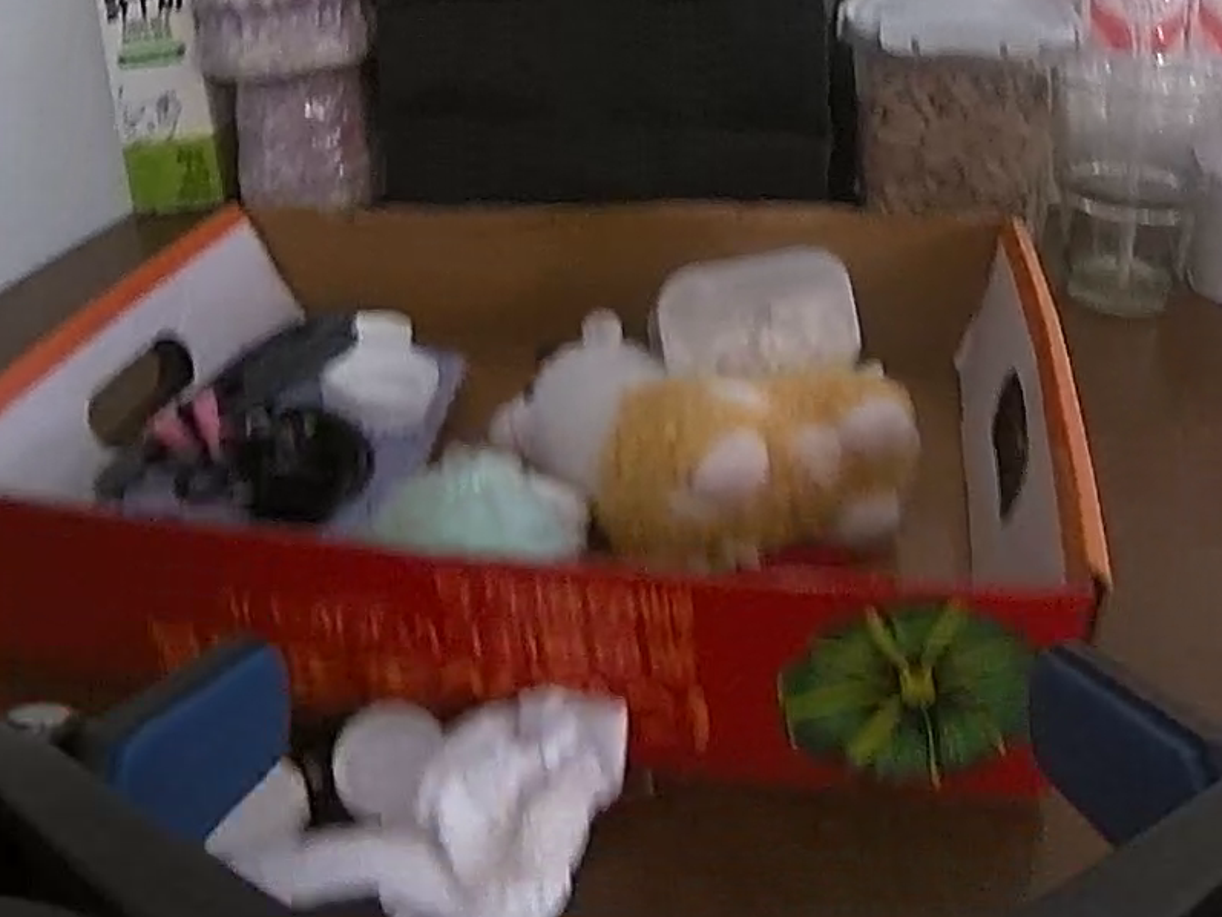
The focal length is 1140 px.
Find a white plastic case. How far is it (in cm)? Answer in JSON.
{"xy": [761, 308], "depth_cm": 37.0}
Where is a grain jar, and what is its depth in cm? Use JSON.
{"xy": [952, 117], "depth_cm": 54.4}
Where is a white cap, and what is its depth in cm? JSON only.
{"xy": [385, 753], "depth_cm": 26.6}
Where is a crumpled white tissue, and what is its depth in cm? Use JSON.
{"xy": [492, 807], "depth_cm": 24.3}
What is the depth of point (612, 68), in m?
0.582
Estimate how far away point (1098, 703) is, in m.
0.111
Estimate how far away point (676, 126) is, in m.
0.584
